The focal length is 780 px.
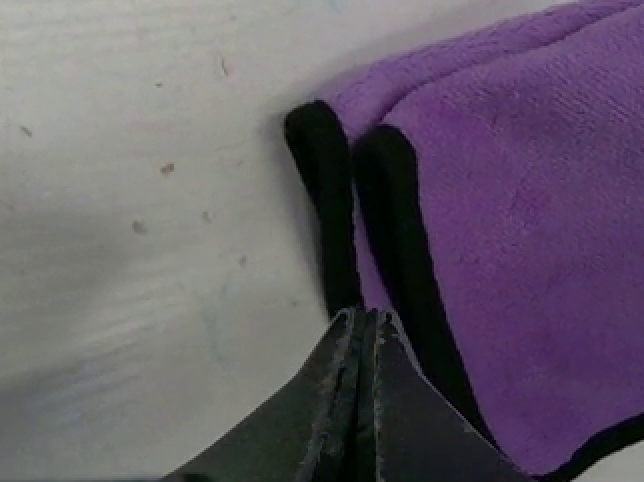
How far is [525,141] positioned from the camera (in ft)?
0.729

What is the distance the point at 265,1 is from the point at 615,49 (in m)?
0.099

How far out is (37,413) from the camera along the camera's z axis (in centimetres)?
18.2

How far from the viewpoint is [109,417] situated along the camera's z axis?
0.191 metres

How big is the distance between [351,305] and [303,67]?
0.068m

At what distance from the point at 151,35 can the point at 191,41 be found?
1.0cm

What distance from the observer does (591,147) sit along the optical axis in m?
0.222

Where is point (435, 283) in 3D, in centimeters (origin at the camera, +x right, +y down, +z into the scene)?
(3.4, 1.2, 22.9)

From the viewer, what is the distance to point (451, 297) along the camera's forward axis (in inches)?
9.14

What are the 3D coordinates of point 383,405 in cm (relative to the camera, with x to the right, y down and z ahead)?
(0.8, 2.0, 9.8)

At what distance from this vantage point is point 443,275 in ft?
0.751

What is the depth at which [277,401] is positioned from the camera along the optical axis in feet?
0.332

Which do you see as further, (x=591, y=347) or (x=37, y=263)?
(x=591, y=347)

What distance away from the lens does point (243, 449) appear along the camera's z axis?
8.7 centimetres

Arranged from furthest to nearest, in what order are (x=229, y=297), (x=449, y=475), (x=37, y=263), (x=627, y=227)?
(x=627, y=227) > (x=229, y=297) > (x=37, y=263) > (x=449, y=475)

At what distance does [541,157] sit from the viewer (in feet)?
0.736

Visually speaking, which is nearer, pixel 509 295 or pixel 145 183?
pixel 145 183

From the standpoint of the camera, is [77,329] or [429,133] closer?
[77,329]

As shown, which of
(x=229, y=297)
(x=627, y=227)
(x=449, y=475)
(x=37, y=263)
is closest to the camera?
(x=449, y=475)

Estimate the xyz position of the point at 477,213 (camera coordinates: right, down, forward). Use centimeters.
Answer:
(4.6, -0.8, 22.7)

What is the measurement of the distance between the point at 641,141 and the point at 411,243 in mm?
75

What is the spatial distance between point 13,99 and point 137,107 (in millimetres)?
27
